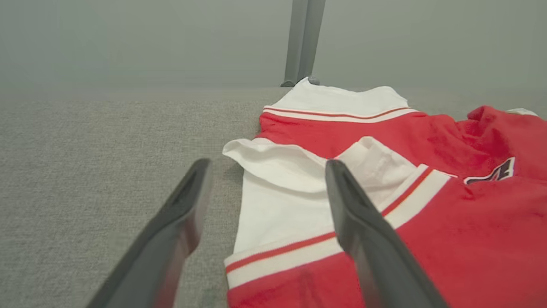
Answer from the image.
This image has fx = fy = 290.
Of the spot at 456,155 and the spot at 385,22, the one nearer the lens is the spot at 456,155.
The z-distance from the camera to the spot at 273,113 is 26.5 centimetres.
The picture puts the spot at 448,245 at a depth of 16.2 centimetres.
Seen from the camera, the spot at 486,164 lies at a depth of 23.0 centimetres.
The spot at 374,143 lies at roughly 18.7 centimetres from the camera.
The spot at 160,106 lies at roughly 27.6 centimetres from the camera.
